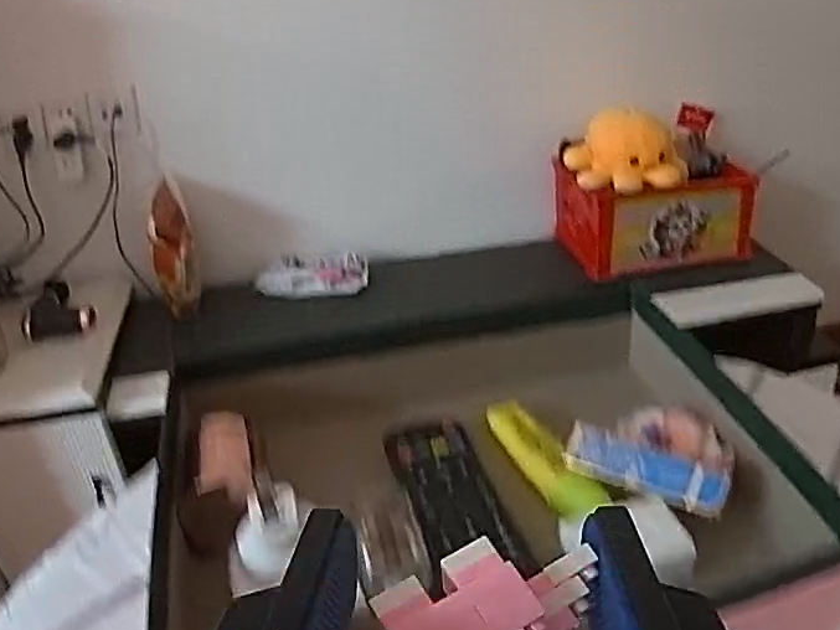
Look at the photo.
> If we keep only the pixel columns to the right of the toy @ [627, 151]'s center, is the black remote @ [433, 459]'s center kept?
no
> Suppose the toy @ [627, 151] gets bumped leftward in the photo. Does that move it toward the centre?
yes
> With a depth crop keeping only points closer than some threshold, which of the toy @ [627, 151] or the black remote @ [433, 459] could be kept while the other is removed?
the black remote
